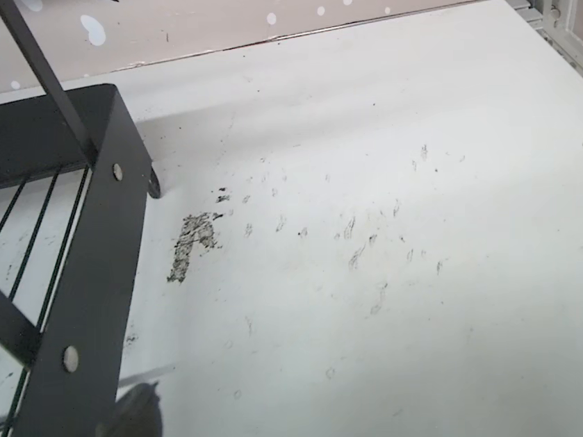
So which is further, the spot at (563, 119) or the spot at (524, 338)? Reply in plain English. The spot at (563, 119), by depth.
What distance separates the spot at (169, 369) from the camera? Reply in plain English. 24.1 cm, roughly.
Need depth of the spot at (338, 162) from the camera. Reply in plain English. It's 30.8 cm away.
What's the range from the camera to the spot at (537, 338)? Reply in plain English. About 20.0 cm from the camera.
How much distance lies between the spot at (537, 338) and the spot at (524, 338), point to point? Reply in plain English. Roughly 0.5 cm.
